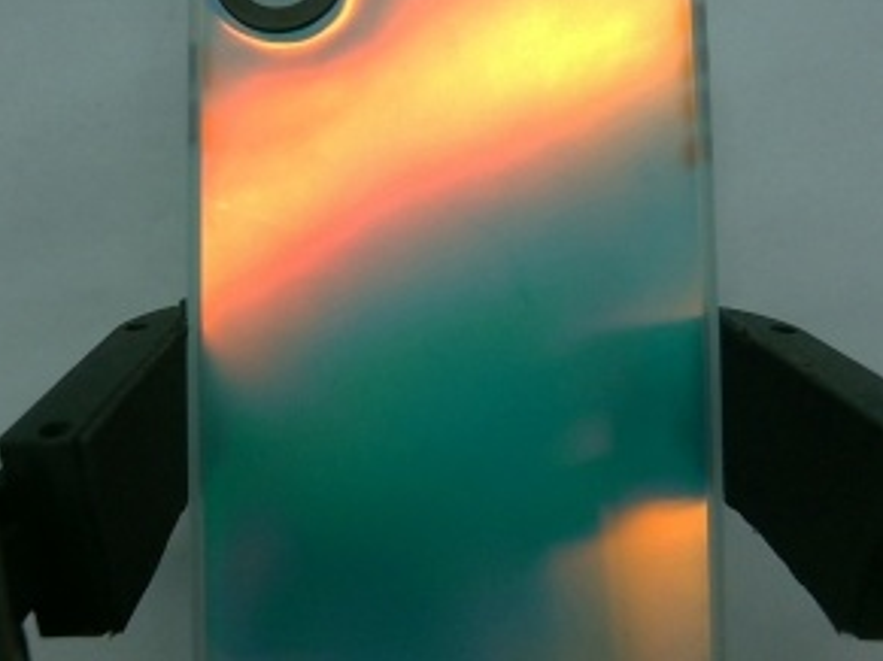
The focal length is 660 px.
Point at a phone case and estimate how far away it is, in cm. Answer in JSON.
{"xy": [456, 310], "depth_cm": 8.3}
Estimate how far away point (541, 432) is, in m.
0.083
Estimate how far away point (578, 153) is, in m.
0.083
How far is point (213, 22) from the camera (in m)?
0.084
